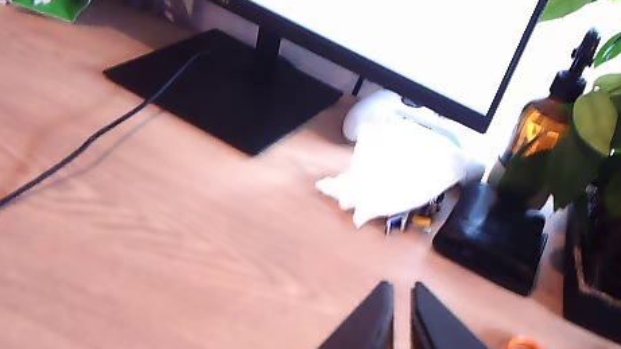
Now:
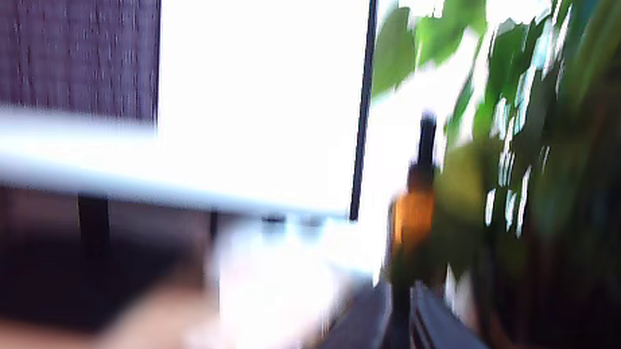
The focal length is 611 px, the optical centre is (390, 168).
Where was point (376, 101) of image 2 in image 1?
[542, 24]
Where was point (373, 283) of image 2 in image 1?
[482, 177]
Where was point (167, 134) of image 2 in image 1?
[351, 1]
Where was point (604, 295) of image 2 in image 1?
out of view
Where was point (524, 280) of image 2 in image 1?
[620, 224]
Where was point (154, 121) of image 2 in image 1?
out of view
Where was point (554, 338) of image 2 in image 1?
out of view
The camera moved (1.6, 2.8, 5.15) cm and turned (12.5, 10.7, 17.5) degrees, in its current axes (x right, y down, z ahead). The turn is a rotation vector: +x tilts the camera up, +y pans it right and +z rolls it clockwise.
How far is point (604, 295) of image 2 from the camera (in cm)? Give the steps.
Match in image 1: out of view, so can't triangulate
Estimated depth: about 53.4 cm
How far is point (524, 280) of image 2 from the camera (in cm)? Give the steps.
Match in image 1: (620, 224)
Lens distortion: small
With the camera's turn undone = (620, 224) rotated by (-12.5, -10.7, -17.5) degrees = (529, 300)
Shift in y = 300 - 280 = 20 px
Pixels from centre = 300 - 168 = 132 px
Depth = (focal length * move down - pixels from centre * move ahead) / shift = (611 * 2.8 - 132 * 5.15) / 20 = (1710.8 - 679.8) / 20 = 1031 / 20 = 51.5 cm
